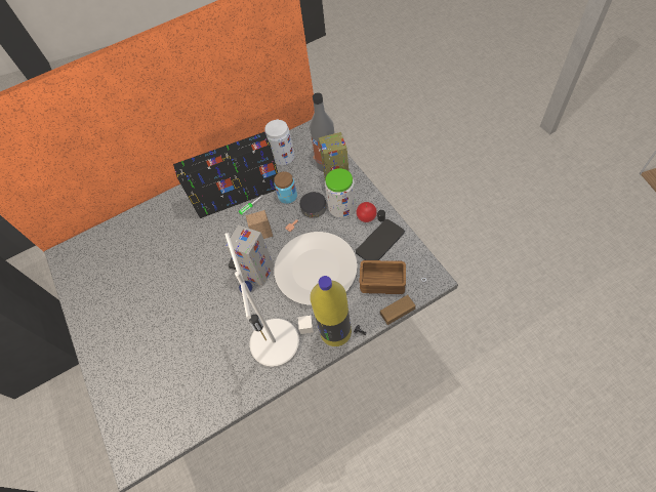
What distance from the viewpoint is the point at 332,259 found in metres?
1.479

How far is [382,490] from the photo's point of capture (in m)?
1.791

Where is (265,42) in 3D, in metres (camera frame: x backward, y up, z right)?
(-1.484, 0.621, -0.189)

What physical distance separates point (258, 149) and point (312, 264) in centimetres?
38.3

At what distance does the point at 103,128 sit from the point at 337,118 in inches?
62.83

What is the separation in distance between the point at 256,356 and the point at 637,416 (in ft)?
4.904

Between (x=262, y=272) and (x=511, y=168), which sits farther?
(x=511, y=168)

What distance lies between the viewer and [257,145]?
1.466 meters

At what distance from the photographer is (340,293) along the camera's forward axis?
3.747ft

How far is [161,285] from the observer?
1493mm

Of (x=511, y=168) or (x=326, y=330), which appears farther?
(x=511, y=168)

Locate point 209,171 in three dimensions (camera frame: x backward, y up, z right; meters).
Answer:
(-1.457, 0.223, -0.355)

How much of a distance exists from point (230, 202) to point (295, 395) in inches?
34.47

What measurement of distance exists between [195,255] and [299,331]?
44.0cm

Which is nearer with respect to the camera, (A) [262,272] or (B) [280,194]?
(A) [262,272]

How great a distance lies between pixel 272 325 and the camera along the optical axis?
4.516 ft

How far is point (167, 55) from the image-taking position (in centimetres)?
135.1

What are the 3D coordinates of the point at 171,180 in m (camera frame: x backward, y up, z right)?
(-1.693, 0.227, -0.544)

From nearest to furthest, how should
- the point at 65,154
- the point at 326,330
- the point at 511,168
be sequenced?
the point at 326,330 < the point at 65,154 < the point at 511,168

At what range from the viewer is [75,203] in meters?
1.553

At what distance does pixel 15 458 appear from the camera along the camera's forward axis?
1.972 metres

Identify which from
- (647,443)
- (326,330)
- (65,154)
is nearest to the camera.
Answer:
(326,330)

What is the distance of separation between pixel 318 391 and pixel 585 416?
1.035m
